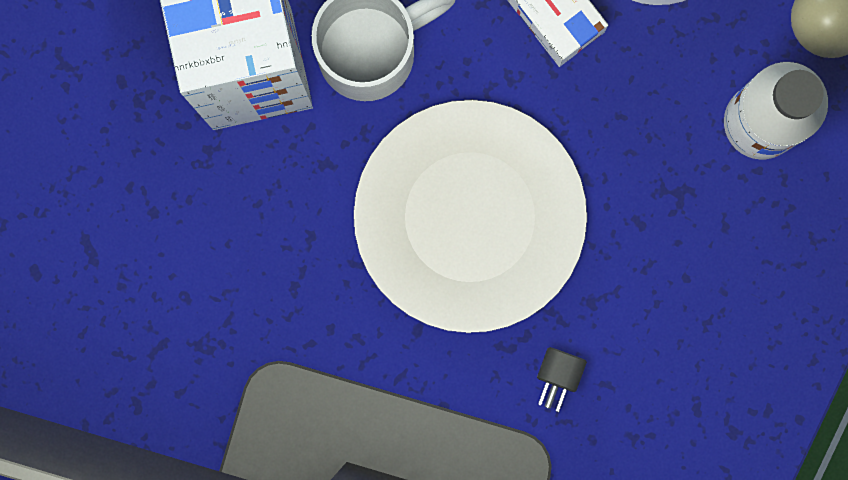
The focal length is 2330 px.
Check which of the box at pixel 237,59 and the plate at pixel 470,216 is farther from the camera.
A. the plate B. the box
A
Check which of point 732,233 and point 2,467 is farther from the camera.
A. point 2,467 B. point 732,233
B
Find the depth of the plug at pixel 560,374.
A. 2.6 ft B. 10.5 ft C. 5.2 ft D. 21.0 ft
C
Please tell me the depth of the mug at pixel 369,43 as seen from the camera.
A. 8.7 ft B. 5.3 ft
B
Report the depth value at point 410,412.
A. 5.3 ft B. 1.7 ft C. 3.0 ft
A
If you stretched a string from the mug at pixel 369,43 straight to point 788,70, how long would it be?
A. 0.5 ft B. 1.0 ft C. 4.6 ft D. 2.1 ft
B
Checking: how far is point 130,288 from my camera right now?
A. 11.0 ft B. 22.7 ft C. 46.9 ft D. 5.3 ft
D
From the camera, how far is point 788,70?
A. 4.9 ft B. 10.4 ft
A
